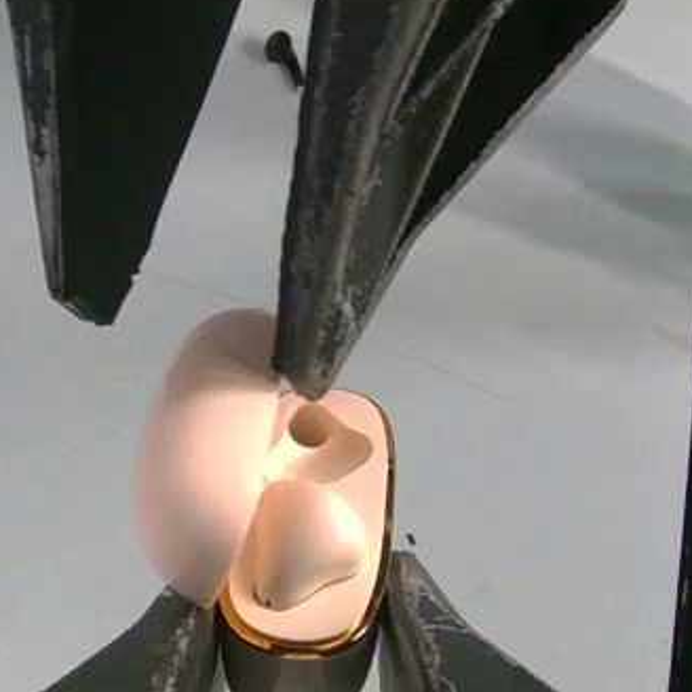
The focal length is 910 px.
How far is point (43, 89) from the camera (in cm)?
11.3
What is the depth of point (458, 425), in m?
0.431
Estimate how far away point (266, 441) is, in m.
0.115
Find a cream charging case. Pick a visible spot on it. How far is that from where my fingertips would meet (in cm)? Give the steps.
Where the fingertips would meet: pixel (311, 575), depth ≈ 14.9 cm
Cream charging case: pixel (266, 515), depth ≈ 11.9 cm
Forward = object depth - fingertip depth = 11.9 - 14.9 = -3.0 cm
Right of the fingertips ≈ -0.5 cm
Down from the fingertips ≈ -1.2 cm
Total distance = √(forward² + right² + down²) = √((-3.0)² + (-0.5)² + (-1.2)²) = 3.3 cm
